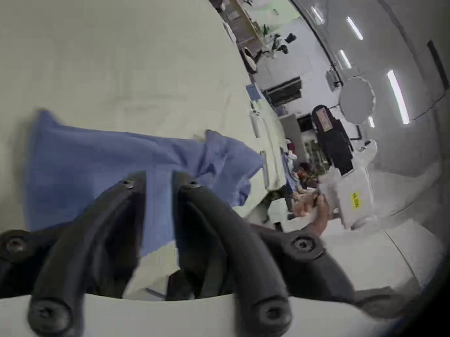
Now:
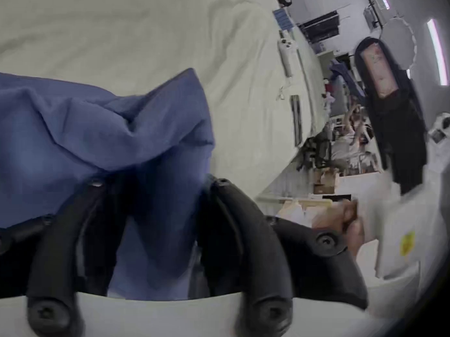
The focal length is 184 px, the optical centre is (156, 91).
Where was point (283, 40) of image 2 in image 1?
[253, 110]
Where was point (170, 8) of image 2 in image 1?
[200, 95]
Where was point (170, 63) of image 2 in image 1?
[203, 128]
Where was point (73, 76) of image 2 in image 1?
[172, 132]
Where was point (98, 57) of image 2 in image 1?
[179, 123]
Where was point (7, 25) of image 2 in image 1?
[141, 96]
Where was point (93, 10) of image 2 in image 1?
[174, 95]
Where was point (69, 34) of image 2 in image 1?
[167, 108]
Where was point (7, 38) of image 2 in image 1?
[142, 105]
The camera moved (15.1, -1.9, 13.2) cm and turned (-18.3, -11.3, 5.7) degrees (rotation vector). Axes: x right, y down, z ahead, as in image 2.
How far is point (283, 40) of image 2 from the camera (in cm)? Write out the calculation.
Match in image 1: (253, 110)
Lens distortion: too large to triangulate
Depth ≈ 49.2 cm
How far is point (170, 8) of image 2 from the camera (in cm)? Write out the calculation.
Match in image 1: (200, 95)
Lens distortion: too large to triangulate
Depth ≈ 23.1 cm
